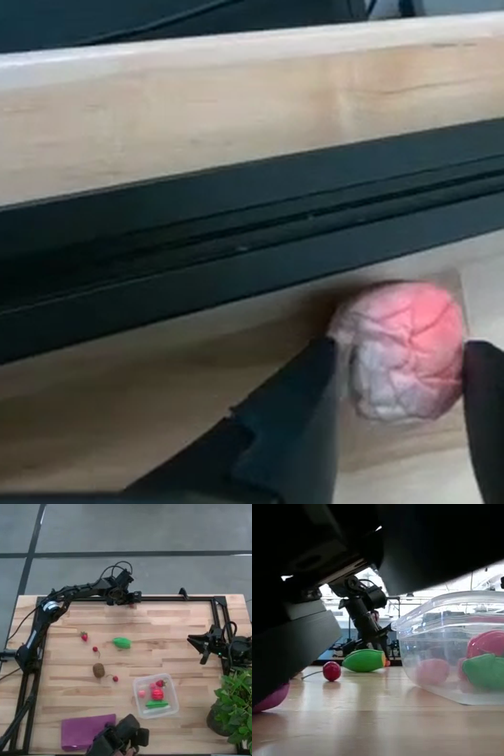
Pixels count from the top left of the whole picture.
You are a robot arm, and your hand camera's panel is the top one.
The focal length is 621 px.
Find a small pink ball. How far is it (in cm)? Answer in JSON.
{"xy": [401, 348], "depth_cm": 10.4}
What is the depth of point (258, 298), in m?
0.113
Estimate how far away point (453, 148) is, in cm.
10.6
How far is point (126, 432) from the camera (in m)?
0.104
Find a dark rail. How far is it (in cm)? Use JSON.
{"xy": [111, 271], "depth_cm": 8.5}
